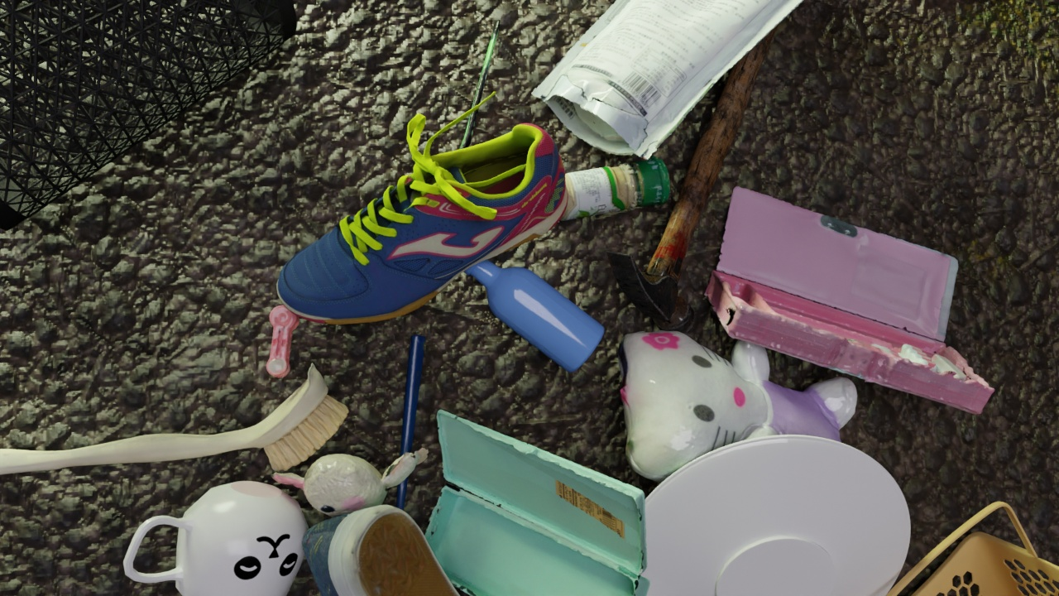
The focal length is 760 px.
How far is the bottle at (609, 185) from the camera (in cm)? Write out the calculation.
Edge pixels: (567, 199), (669, 180)
True size ≈ 8.9 cm
Size in the image = √((669 − 567)² + (199 − 180)²) = 104 px
Depth = focal length × true size ÷ size in the image = 760 × 8.9 ÷ 104 = 65.0 cm
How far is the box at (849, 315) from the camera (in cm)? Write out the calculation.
Edge pixels: (705, 293), (992, 388)
True size ≈ 26.5 cm
Size in the image = √((992 − 705)² + (388 − 293)²) = 302 px
Depth = focal length × true size ÷ size in the image = 760 × 26.5 ÷ 302 = 66.7 cm
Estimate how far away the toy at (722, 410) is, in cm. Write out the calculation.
Edge pixels: (619, 396), (856, 396)
True size ≈ 19.3 cm
Size in the image = 856 − 619 = 237 px
Depth = focal length × true size ÷ size in the image = 760 × 19.3 ÷ 237 = 61.9 cm
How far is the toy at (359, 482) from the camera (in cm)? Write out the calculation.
Edge pixels: (274, 480), (427, 449)
True size ≈ 11.6 cm
Size in the image = √((427 − 274)² + (480 − 449)²) = 156 px
Depth = focal length × true size ÷ size in the image = 760 × 11.6 ÷ 156 = 56.5 cm
